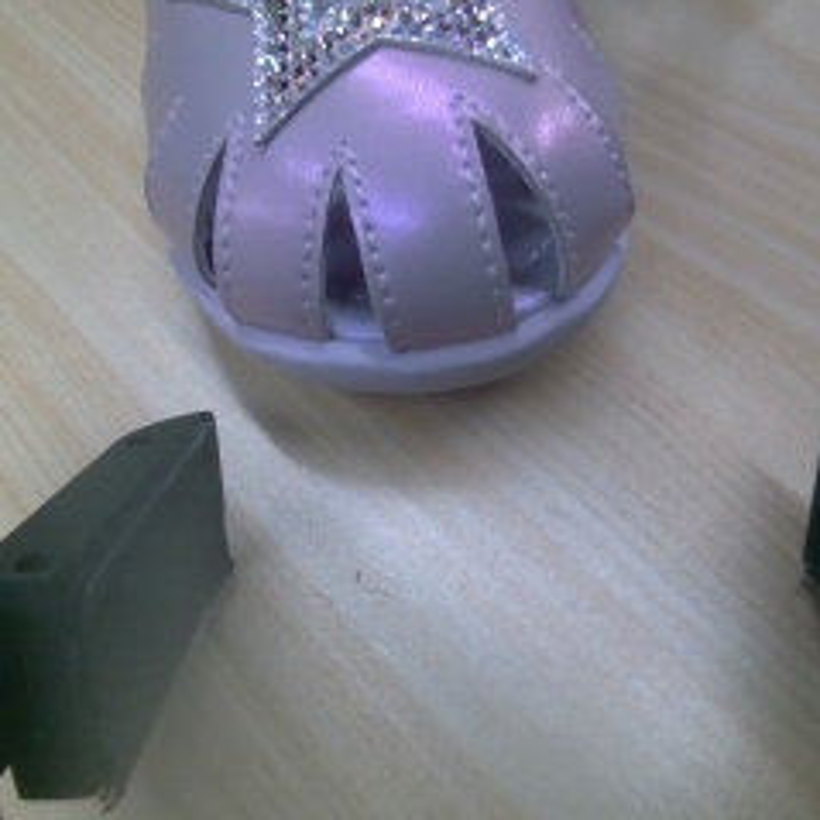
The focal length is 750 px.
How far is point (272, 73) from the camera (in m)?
0.09
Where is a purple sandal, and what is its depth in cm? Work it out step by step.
Location: (389, 176)
Edge pixels: (149, 193), (629, 193)
Size in pixels = 629 - 149 = 480 px
Real size: about 5.6 cm
Depth = focal length * real size / size in pixels = 750 * 5.6 / 480 = 8.8 cm
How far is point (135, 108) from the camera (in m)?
0.15
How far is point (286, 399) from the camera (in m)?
0.12
